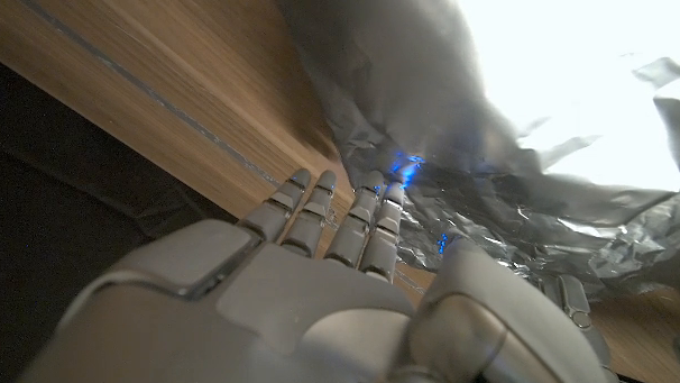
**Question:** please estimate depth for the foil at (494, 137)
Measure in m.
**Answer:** 0.118 m.

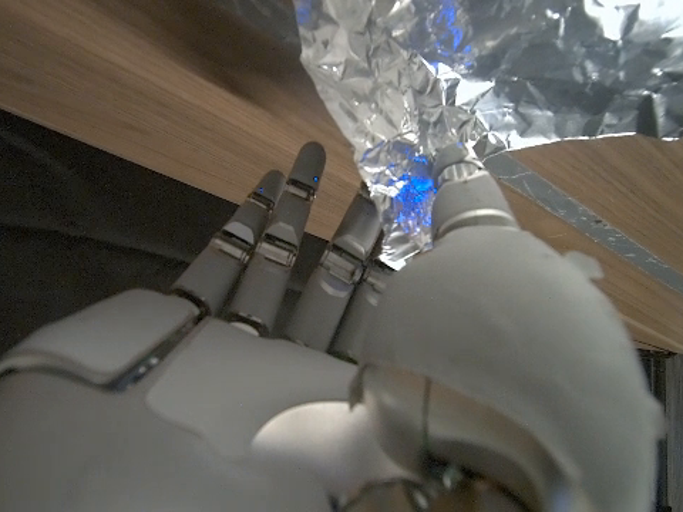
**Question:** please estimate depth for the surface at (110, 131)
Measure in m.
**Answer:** 0.271 m.

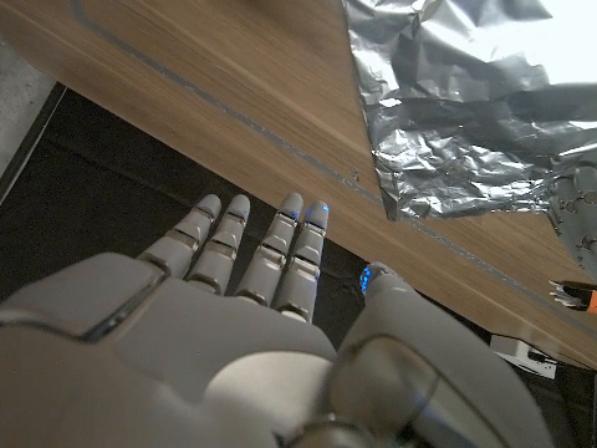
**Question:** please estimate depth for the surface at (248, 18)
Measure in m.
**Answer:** 0.261 m.

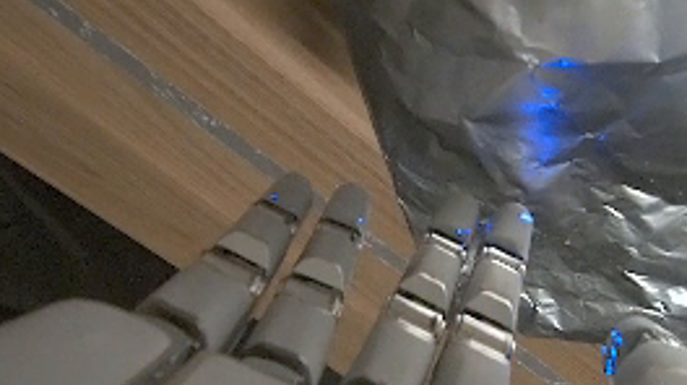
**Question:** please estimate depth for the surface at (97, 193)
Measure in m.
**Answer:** 0.487 m.

